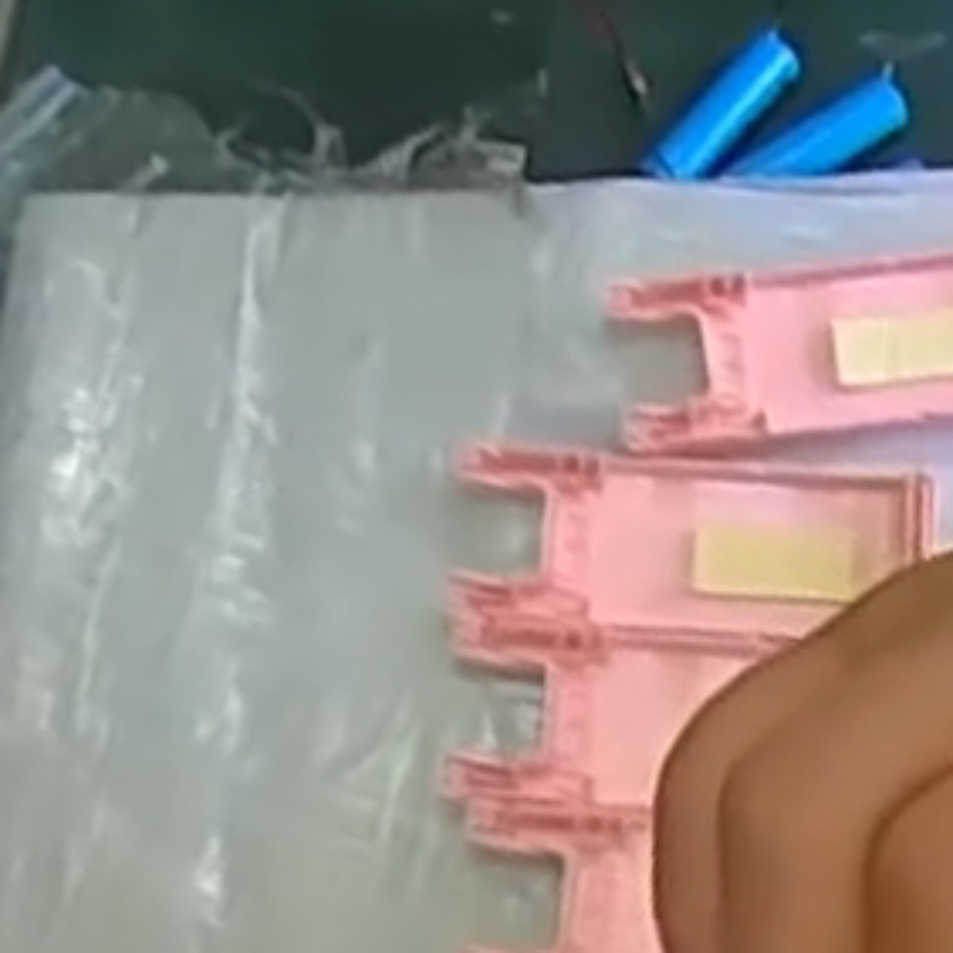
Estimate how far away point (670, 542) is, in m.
0.489
